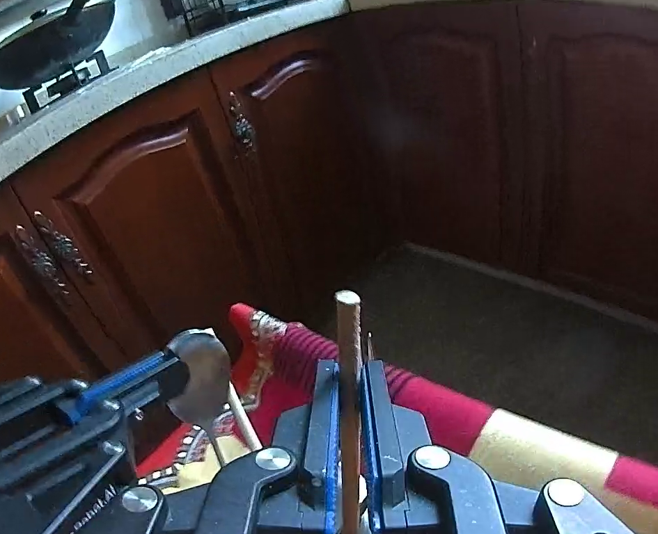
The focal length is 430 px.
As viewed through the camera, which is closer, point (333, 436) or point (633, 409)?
point (333, 436)

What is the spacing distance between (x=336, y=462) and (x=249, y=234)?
82.4 cm

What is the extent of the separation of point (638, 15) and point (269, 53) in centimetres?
68.9

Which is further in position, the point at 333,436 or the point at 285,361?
the point at 285,361

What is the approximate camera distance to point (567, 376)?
823 millimetres

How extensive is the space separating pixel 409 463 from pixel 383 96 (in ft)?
3.288

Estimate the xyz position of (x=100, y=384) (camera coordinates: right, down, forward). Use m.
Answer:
(-0.100, 0.051, 0.164)

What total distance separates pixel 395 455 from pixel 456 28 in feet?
2.833

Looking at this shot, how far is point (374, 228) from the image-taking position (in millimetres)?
1188

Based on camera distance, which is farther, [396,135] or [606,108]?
[396,135]

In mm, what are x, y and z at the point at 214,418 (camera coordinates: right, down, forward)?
(-61, 80, 211)

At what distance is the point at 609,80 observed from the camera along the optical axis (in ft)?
1.916

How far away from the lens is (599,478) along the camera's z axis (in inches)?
8.04

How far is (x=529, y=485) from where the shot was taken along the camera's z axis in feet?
0.745

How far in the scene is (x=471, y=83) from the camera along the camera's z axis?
0.794 meters

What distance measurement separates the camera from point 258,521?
0.066m

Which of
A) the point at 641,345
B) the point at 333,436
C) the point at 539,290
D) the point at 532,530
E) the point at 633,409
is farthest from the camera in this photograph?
the point at 539,290

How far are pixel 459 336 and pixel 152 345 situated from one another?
0.694 metres

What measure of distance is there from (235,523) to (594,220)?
930 mm

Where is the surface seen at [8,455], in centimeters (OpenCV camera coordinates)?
(-12.9, 7.5, 12.4)

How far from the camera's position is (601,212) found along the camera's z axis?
755 millimetres

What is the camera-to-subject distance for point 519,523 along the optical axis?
6.2 centimetres

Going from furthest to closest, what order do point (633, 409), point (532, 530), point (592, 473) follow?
point (633, 409) > point (592, 473) > point (532, 530)
